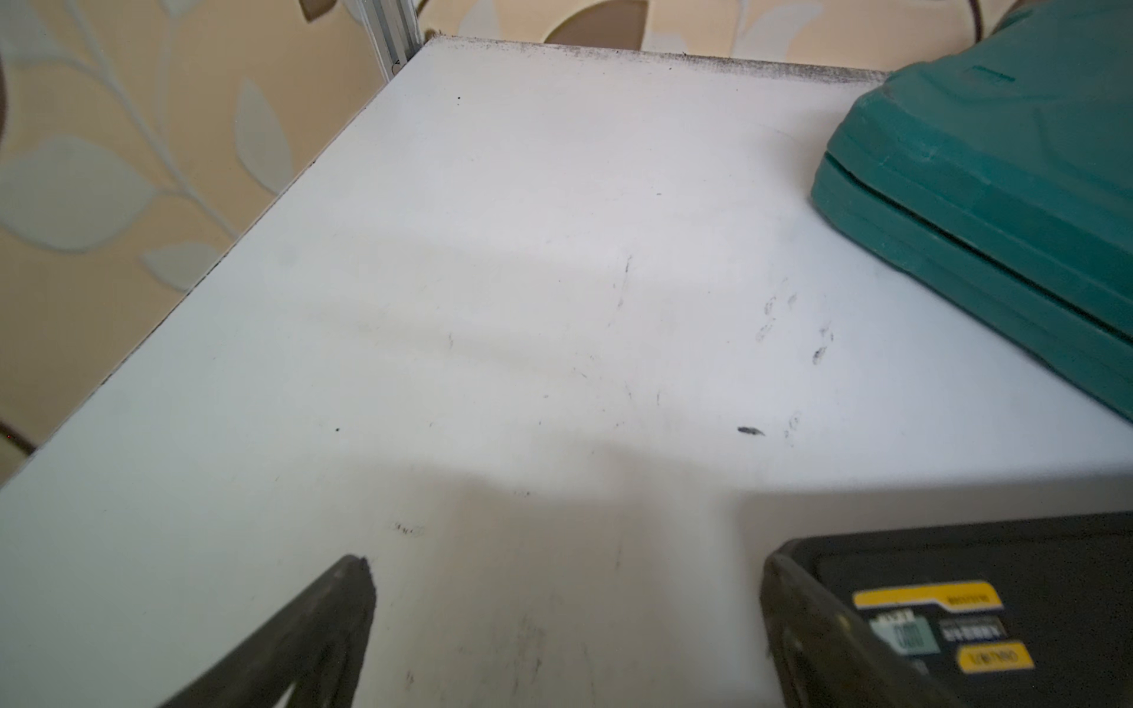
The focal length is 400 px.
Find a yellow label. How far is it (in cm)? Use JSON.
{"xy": [969, 596], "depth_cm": 10.5}
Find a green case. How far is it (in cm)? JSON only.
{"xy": [973, 175], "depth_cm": 15.6}
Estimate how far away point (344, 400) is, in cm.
17.1
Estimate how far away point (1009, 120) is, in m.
0.167
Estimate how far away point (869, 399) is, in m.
0.163
